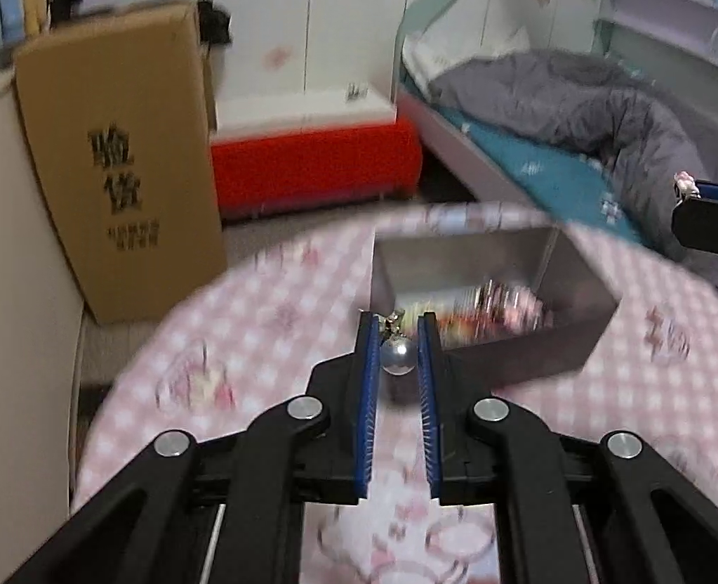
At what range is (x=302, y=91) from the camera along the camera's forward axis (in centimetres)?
156.3

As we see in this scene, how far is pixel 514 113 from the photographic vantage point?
120.8cm

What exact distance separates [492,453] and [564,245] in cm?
26.0

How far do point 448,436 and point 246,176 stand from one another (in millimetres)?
1404

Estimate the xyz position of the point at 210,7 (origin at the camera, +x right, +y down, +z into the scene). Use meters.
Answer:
(-0.470, -0.822, 1.041)

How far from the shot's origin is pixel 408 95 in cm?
154.9

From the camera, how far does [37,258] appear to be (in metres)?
0.82

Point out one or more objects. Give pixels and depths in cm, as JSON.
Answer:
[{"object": "tall cardboard box", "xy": [122, 164], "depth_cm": 86.7}, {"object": "round pink checked table", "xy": [712, 417], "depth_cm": 23.4}, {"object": "grey quilt", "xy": [578, 108], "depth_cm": 108.0}, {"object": "red bench", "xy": [318, 161], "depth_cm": 141.6}, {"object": "grey metal box", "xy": [564, 340], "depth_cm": 24.2}, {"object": "silver pearl earring", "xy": [397, 355], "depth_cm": 12.4}]

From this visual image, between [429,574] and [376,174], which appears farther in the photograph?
[376,174]

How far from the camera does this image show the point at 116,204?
926 millimetres

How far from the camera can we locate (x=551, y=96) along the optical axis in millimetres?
1210

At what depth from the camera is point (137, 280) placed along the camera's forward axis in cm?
108.8

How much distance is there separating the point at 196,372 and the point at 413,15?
1663mm

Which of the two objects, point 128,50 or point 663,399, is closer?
point 663,399

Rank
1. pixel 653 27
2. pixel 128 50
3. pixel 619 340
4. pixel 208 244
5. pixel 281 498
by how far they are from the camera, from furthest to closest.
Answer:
pixel 653 27 > pixel 208 244 > pixel 128 50 > pixel 619 340 > pixel 281 498

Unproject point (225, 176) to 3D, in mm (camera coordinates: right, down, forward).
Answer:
(-440, -363, 1333)

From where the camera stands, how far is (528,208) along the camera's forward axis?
1029mm

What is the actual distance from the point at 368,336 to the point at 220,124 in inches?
54.62
